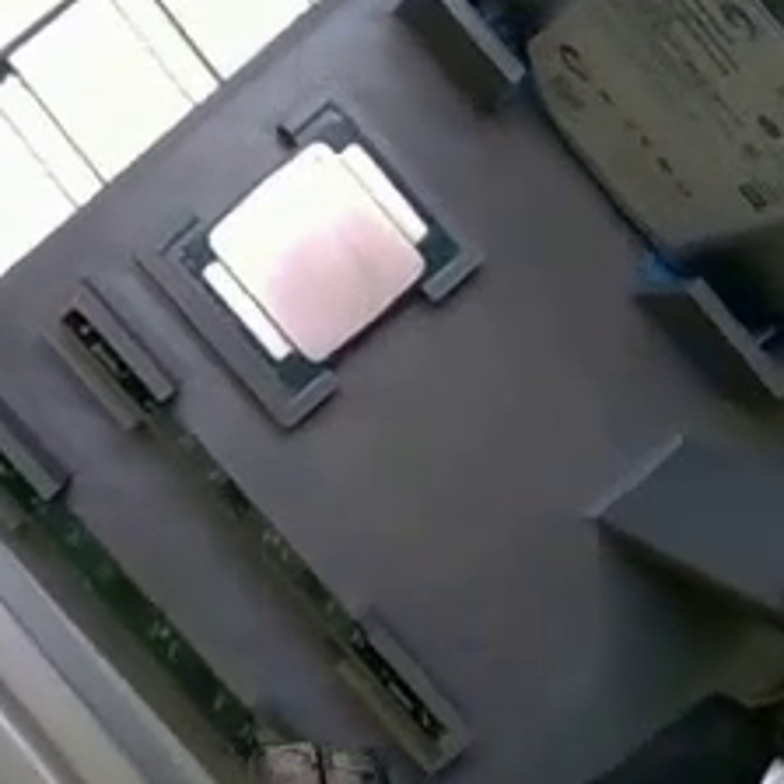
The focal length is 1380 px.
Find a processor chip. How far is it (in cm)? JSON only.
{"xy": [320, 253], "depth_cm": 33.0}
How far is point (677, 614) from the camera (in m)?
0.35
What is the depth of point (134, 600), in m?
0.34
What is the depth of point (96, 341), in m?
0.33
